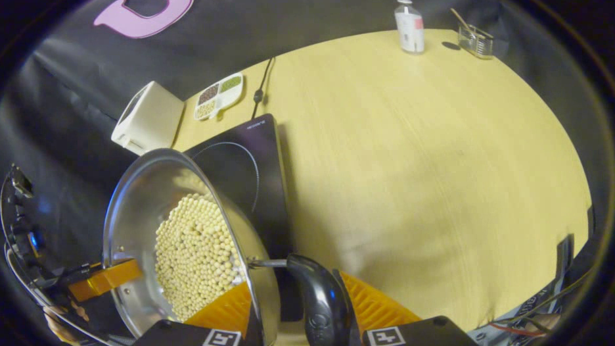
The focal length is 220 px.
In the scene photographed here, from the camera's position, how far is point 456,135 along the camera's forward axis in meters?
0.180

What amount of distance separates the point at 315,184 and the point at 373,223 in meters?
0.070

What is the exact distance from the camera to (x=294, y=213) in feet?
0.655

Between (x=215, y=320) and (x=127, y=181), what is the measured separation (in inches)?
8.72

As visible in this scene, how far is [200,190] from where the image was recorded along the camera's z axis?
0.201 meters

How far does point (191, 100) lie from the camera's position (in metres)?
0.406

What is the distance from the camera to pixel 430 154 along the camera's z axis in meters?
0.181

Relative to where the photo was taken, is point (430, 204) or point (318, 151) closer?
point (430, 204)

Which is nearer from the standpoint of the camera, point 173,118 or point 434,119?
point 434,119

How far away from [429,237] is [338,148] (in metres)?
0.132

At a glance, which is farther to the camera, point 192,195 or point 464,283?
point 192,195

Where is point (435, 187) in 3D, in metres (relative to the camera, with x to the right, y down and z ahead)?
(0.116, 0.012, 0.165)

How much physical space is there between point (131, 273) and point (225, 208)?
0.246 meters

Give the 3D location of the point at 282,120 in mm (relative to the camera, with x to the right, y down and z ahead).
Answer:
(-31, -77, 266)

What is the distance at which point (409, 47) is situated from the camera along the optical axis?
0.841 feet

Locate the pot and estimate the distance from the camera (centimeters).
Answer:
(140, 213), 20.7 centimeters

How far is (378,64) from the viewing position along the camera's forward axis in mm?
268

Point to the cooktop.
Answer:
[246,160]

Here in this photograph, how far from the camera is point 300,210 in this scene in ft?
0.650
